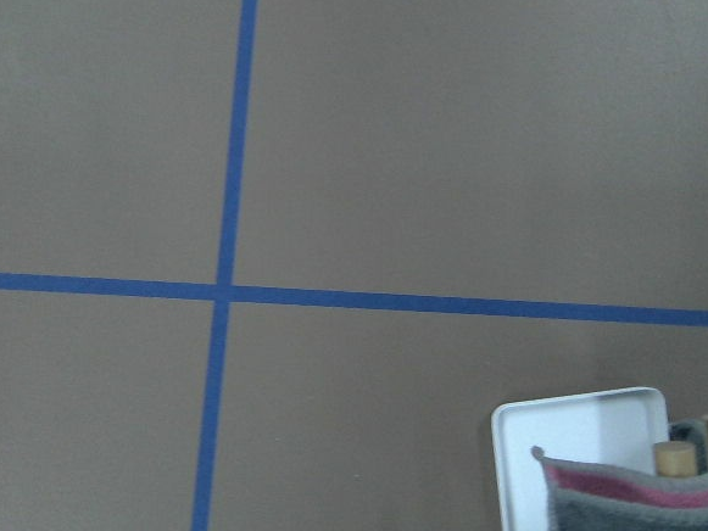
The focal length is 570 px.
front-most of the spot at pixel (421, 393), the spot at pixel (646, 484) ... The spot at pixel (646, 484).
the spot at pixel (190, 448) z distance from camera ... 0.339m.
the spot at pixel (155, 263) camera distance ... 0.347m.
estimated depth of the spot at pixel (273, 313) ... 0.348m.
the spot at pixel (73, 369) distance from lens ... 0.339m.
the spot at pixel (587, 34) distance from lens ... 0.375m.
